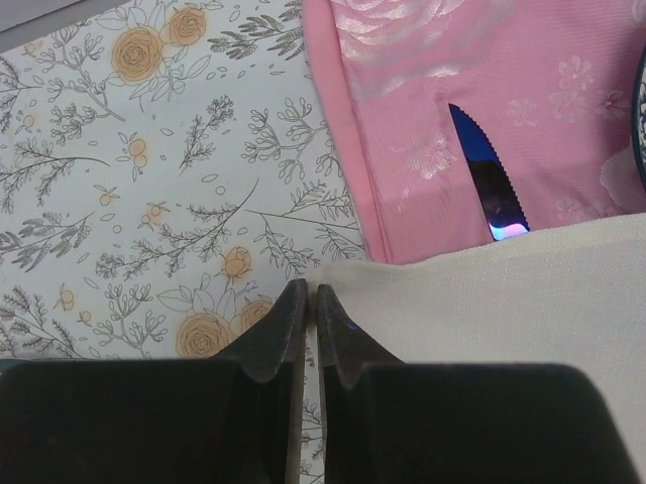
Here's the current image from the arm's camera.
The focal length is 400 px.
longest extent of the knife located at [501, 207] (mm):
72
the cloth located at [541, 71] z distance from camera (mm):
213
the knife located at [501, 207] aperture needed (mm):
17
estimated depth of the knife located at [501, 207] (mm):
215
